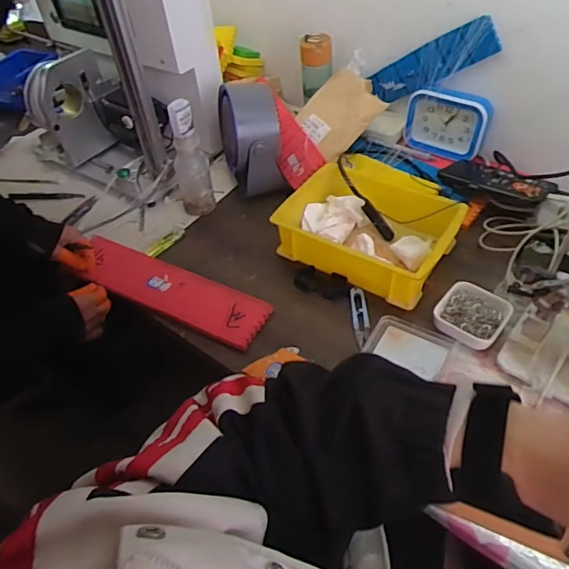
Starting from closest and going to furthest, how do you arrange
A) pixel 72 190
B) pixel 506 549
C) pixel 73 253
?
pixel 506 549, pixel 73 253, pixel 72 190

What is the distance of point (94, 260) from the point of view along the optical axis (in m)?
0.75

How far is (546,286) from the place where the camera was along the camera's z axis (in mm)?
507

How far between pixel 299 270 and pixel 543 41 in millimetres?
494

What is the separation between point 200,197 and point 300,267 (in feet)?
0.74

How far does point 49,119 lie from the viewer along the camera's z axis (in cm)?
84.6

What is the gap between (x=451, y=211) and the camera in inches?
27.47

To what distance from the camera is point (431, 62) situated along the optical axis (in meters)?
0.81

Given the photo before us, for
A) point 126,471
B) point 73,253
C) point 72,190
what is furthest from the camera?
point 72,190

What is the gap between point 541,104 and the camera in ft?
2.45

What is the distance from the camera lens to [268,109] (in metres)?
0.79

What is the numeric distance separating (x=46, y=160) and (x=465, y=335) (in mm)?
857

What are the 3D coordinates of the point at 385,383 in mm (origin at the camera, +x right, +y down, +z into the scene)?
(69, 67, 322)

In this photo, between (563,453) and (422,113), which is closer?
(563,453)

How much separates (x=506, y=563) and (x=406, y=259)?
1.292ft

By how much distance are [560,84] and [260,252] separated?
0.52 metres

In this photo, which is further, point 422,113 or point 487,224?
point 422,113

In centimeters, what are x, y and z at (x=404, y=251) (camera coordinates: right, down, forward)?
(18.0, -5.0, 70.7)

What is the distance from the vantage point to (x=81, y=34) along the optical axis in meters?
0.88

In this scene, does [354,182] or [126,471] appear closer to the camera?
[126,471]

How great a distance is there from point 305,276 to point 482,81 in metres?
0.44

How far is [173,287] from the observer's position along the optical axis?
714 mm

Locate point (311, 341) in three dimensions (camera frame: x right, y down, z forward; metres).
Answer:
(0.036, 0.077, 0.643)
